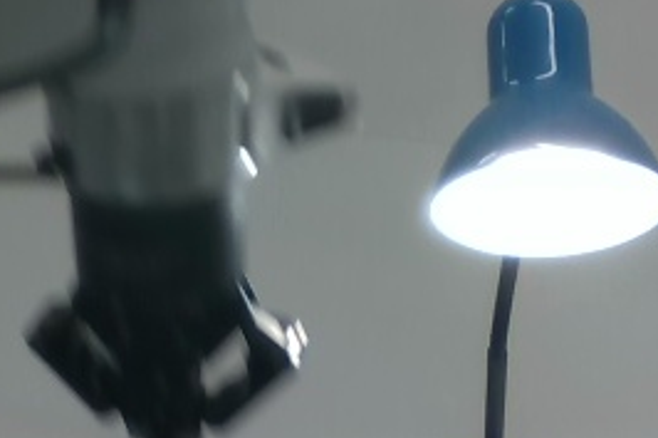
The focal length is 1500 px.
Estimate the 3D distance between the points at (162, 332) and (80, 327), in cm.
4.1
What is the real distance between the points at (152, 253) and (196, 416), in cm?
10.3
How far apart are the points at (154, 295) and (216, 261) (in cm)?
2.9
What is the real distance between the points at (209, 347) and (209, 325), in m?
0.01
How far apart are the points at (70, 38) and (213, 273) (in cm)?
14.0
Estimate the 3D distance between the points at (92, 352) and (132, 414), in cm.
3.4
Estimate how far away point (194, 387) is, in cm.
66.3
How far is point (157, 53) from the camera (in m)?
0.56
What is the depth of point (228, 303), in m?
0.65
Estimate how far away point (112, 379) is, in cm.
70.3
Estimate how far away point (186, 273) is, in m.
0.62
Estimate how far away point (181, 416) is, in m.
0.68
